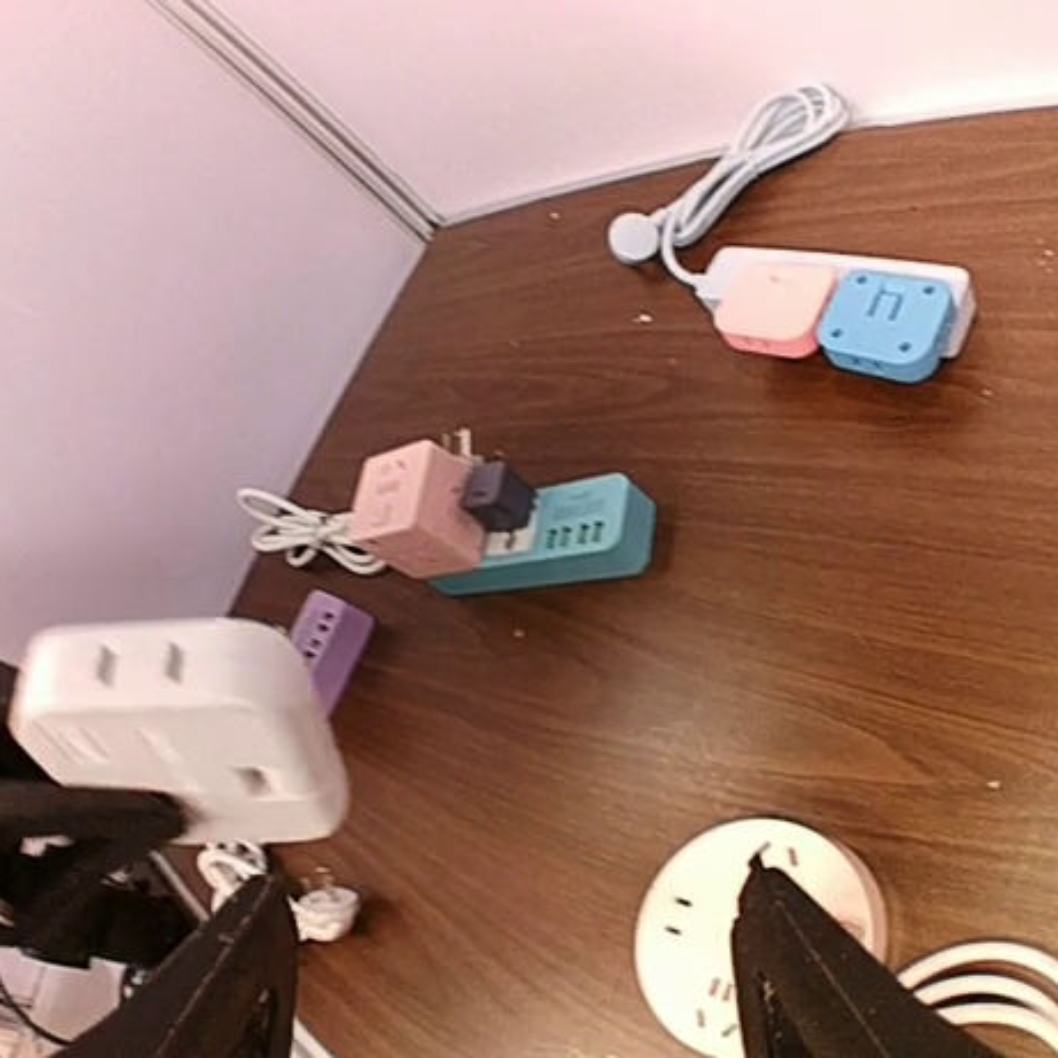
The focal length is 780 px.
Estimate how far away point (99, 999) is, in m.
0.541
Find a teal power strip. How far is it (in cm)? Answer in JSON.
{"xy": [590, 531], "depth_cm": 42.5}
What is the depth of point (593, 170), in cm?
69.8
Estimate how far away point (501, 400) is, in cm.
59.5
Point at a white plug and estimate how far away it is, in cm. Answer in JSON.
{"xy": [198, 712], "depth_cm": 11.7}
